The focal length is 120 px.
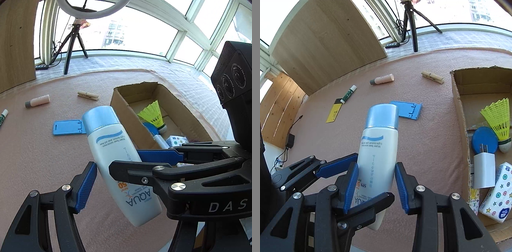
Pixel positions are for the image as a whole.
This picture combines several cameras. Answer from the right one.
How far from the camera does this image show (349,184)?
78mm

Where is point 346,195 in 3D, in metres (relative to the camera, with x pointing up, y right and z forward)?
(-0.046, -0.026, 0.067)

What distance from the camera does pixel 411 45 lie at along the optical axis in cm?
38.0

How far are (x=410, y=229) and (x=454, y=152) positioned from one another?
0.149 meters

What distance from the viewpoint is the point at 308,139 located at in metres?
0.398

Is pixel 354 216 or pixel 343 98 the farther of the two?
pixel 343 98

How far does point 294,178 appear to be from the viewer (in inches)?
3.73

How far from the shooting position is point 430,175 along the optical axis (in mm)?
175

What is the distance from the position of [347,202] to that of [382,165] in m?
0.050

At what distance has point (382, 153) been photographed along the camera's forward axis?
11.0 centimetres

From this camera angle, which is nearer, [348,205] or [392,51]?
[348,205]

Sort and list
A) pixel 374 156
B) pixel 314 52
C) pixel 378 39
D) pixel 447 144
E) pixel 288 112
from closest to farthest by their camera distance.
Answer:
pixel 374 156
pixel 447 144
pixel 378 39
pixel 314 52
pixel 288 112

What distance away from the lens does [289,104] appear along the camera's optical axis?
573 mm

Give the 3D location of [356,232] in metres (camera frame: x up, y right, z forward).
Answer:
(-0.220, -0.056, 0.168)

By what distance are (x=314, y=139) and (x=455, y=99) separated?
43.6 centimetres

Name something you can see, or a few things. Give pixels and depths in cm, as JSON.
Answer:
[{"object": "bottle", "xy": [378, 147], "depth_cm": 11.2}]

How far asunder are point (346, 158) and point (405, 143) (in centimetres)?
12.3

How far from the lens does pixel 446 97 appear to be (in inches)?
8.79
